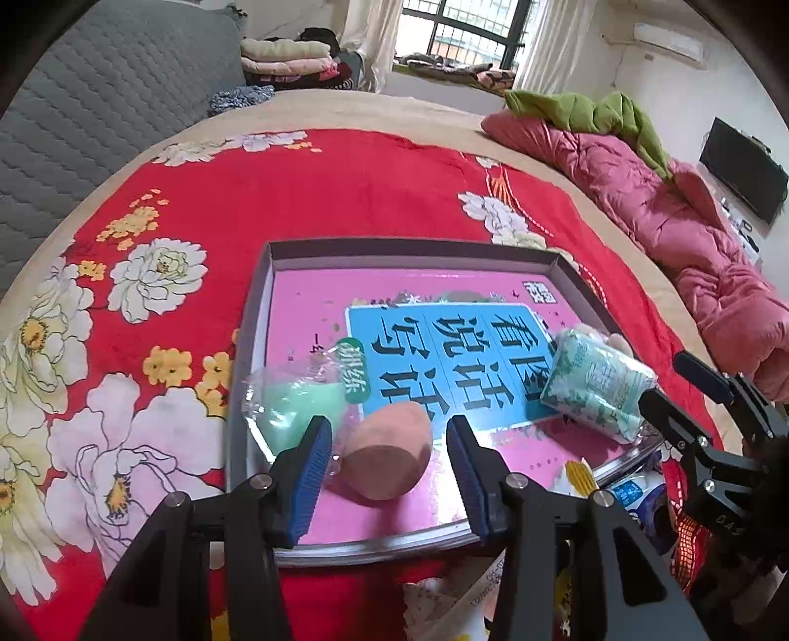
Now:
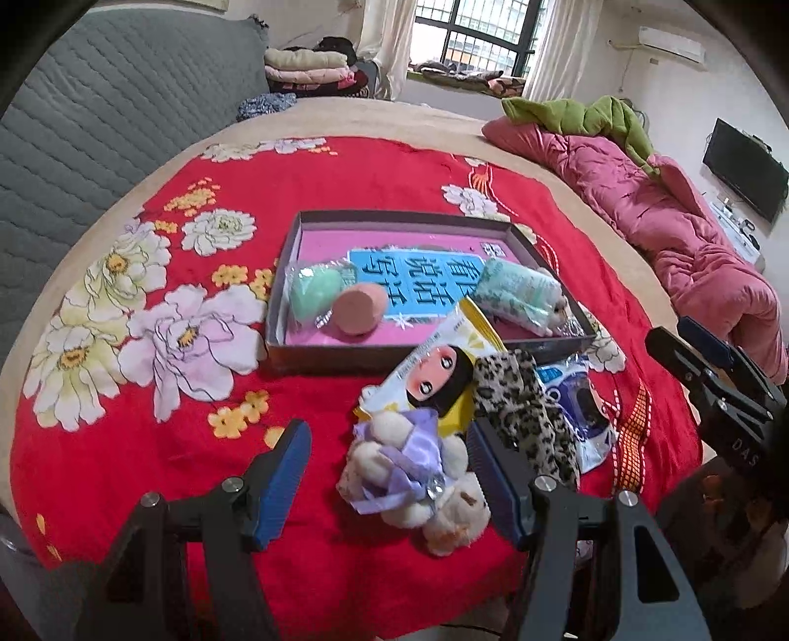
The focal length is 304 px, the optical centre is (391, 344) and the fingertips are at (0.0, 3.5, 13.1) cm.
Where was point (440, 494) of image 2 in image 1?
out of view
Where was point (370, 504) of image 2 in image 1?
out of view
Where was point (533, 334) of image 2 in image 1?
[618, 444]
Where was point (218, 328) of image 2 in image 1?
[156, 485]
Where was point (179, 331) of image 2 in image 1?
[106, 480]
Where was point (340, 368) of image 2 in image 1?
[364, 564]
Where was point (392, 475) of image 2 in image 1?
out of view
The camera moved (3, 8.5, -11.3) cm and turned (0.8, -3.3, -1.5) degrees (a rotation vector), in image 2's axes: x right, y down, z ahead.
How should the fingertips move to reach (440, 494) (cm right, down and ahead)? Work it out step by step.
In image 1: out of view, so can't triangulate
Estimated depth ≈ 15.4 cm
Right of the camera ≈ 2.7 cm
Down from the camera ≈ 8.4 cm
From the fingertips = (right, down, depth) - fingertips = (2.7, 8.4, 15.4) - (0.0, 3.5, 13.1) = (2.7, 4.9, 2.3) cm
Would closing now pinch that exact spot? no
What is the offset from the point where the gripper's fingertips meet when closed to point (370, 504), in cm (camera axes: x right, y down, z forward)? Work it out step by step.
In image 1: out of view, so can't triangulate
Estimated depth ≈ 13.3 cm
Right of the camera ≈ -1.0 cm
Down from the camera ≈ 7.8 cm
From the fingertips = (right, down, depth) - fingertips = (-1.0, 7.8, 13.3) - (0.0, 3.5, 13.1) = (-1.0, 4.3, 0.2) cm
Would closing now pinch that exact spot? no
